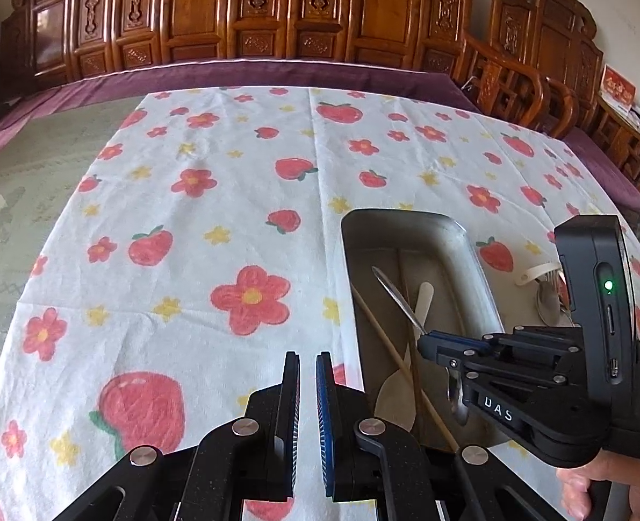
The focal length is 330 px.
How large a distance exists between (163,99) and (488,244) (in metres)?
0.61

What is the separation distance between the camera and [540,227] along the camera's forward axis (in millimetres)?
404

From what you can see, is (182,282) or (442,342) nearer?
(442,342)

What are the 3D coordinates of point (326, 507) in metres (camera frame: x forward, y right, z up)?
(0.181, 0.006, -0.168)

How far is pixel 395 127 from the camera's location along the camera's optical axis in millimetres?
518

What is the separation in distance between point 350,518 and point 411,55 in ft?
4.48

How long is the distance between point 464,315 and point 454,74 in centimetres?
120.7

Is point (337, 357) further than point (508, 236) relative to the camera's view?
No

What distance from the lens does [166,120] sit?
47.7 centimetres

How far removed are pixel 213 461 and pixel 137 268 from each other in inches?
10.89

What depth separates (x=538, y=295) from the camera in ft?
0.99

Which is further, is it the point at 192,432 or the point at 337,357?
the point at 337,357

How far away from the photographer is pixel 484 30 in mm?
1008

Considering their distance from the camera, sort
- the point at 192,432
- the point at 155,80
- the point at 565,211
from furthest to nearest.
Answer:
the point at 155,80 > the point at 565,211 > the point at 192,432

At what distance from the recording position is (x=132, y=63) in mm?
993

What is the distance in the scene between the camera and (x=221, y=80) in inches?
34.22

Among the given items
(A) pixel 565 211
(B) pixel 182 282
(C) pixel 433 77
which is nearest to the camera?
(B) pixel 182 282

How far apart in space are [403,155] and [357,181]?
4.33 inches

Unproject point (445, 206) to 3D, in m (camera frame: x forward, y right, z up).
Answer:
(0.395, 0.159, 0.070)

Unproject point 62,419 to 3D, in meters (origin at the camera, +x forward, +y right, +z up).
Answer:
(0.186, -0.211, -0.127)

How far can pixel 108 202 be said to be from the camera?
344 mm

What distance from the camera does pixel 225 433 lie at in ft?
0.24

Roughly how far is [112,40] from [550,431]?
1558mm
